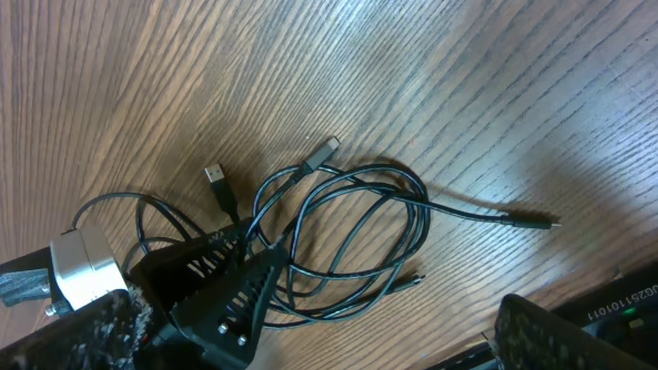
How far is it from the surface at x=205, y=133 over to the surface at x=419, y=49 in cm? Straight line: 17.2 cm.
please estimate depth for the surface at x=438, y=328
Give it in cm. Maybe 31.6 cm.
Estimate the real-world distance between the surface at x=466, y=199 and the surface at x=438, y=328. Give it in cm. The distance is about 13.2 cm.
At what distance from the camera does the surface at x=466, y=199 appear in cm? Estimated at 25.1 cm.
